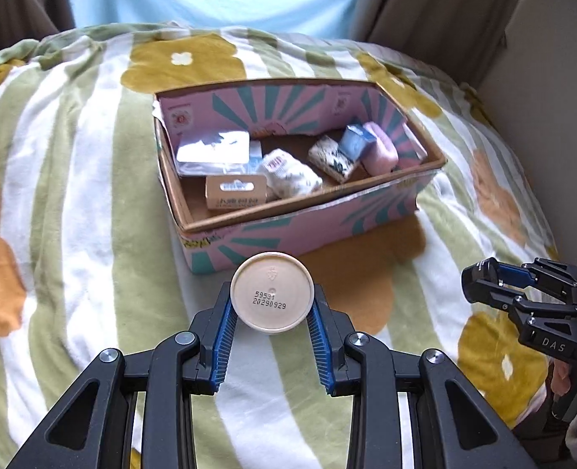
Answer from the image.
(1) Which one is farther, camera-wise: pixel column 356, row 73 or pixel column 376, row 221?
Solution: Pixel column 356, row 73.
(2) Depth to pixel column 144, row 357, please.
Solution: 70 mm.
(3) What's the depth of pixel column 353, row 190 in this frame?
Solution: 220 mm.
